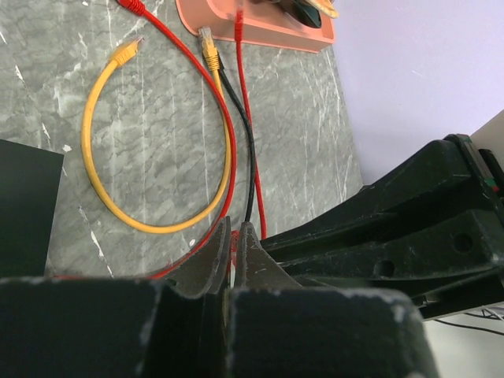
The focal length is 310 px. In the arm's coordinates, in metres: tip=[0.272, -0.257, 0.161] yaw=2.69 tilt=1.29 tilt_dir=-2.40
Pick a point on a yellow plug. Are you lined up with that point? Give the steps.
Yellow plug: at (210, 54)
Spot straight below the gripper: (96, 237)
Gap right in the image ≈ 0.084 m
Gap up in the image ≈ 0.200 m
Image right, in the arm's axes = (cos(yaw), sin(yaw)) = (cos(2.69), sin(2.69)) = (-0.900, 0.436)
Image up, in the arm's axes = (-sin(yaw), cos(yaw)) = (-0.436, -0.900)
Move = gap right * image right + gap up * image up = 0.084 * (-0.900, 0.436) + 0.200 * (-0.436, -0.900) = (-0.163, -0.143) m
Target = tip + move = (0.272, -0.257) + (-0.163, -0.143) = (0.109, -0.400) m
Distance to move = sqrt((-0.163)^2 + (-0.143)^2) = 0.217 m
Lined up (within 0.02 m)? 0.217 >= 0.02, so no
